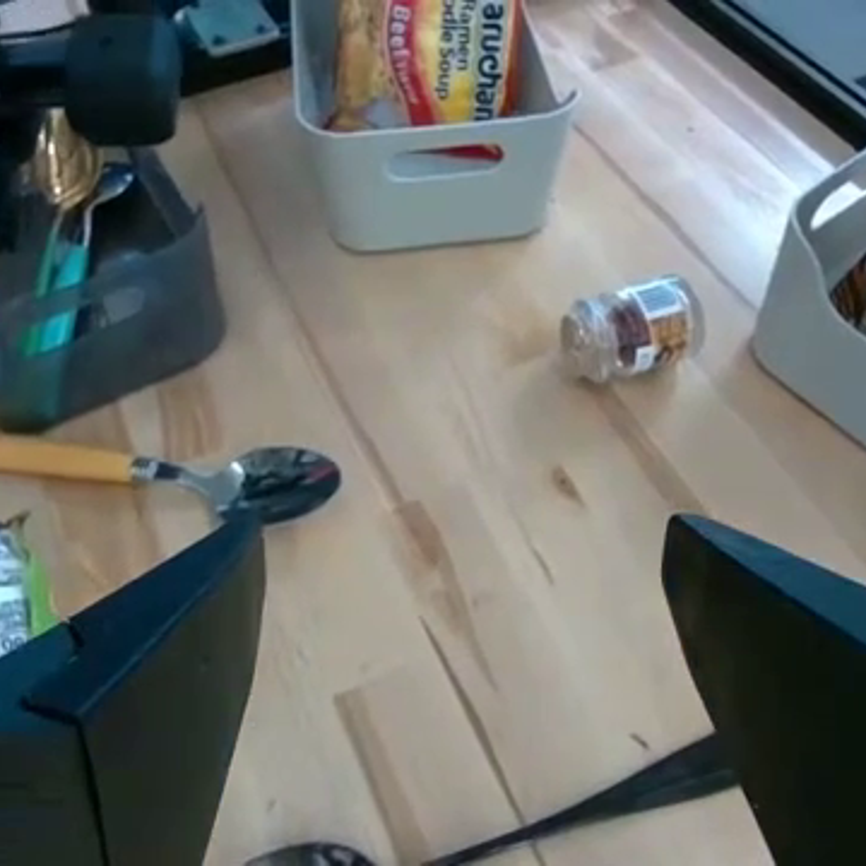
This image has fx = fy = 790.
**Question:** What's the approach-axis offset to the yellow-handled spoon at <159, 472> from the fingertips?
**Answer:** Roughly 8.9 inches.

**Question:** What's the sideways correction so the jaws line up with the yellow-handled spoon at <159, 472>?
**Answer:** 4.8 inches left.

